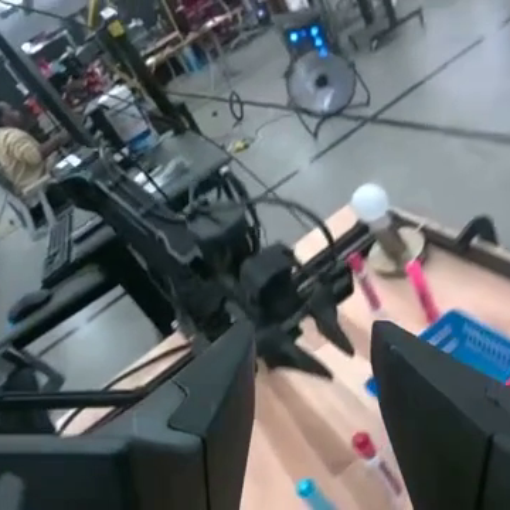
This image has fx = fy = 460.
| distance camera to the blue-capped marker at (306, 489) (centimeters) | 42 |
| the red-capped marker at (363, 446) side relative to gripper (left/right) | right |
| the red-capped marker at (363, 446) vertical alignment error from the gripper axis, hand camera (centimeters; positive means up) | -26 |
| forward distance from the jaw tips along the gripper's pointing direction to the red-capped marker at (363, 446) (centimeters) | 24 |
| Vertical end effector aim correction toward the blue-capped marker at (306, 489) (wrist cam) | down |
